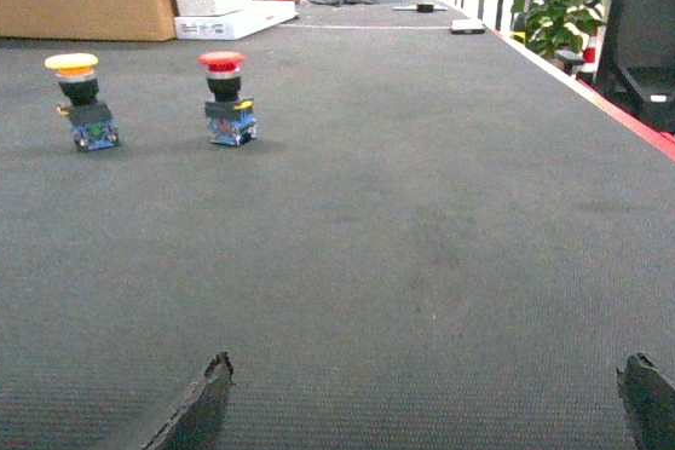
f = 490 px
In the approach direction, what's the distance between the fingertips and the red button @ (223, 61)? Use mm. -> around 372 millimetres
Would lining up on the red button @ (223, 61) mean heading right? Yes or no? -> no
